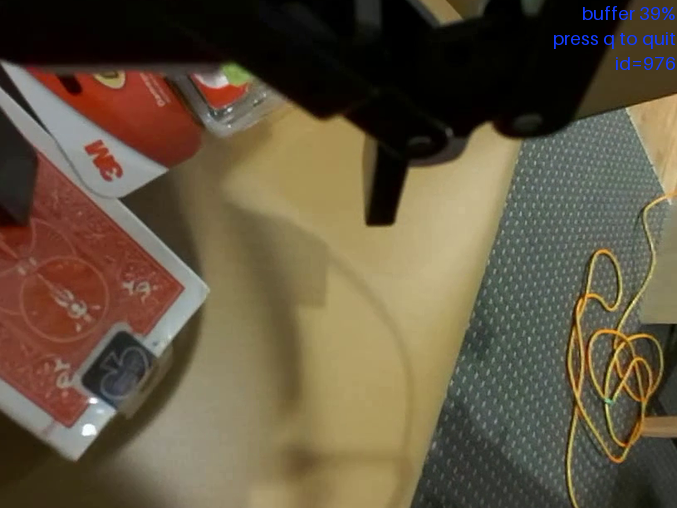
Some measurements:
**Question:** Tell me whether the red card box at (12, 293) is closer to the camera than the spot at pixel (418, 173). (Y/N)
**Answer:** Y

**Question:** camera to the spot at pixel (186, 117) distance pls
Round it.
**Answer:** Its depth is about 8 inches.

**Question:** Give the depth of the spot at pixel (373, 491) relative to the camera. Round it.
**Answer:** The spot at pixel (373, 491) sits about 12 inches away.

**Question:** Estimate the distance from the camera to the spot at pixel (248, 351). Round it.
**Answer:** It's about 10 inches away.

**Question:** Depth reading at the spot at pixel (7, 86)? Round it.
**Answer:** It's 7 inches away.

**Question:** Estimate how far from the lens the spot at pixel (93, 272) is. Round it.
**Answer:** Depth: 7 inches.

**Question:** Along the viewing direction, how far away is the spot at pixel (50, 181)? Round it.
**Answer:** Depth: 7 inches.

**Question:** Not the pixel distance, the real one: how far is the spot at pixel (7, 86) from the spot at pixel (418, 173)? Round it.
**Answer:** Roughly 9 inches in a straight line.

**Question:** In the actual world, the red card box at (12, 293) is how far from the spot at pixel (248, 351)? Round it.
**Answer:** I get 4 inches.

